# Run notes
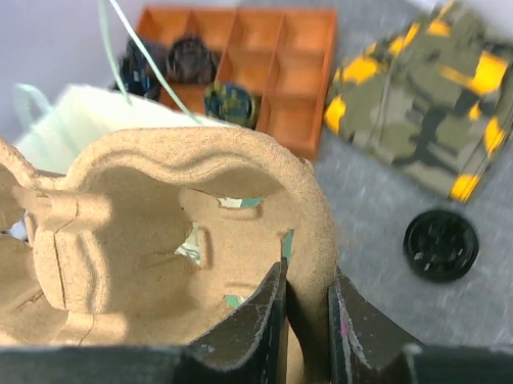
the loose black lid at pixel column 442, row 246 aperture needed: 9 cm
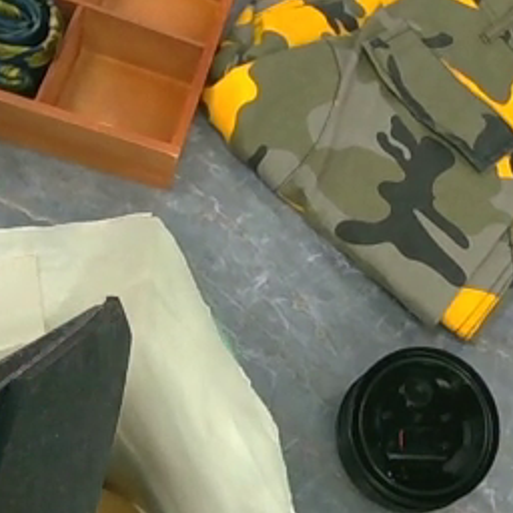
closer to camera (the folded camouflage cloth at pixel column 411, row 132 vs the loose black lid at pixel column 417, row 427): the loose black lid
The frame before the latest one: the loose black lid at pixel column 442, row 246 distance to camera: 51 cm
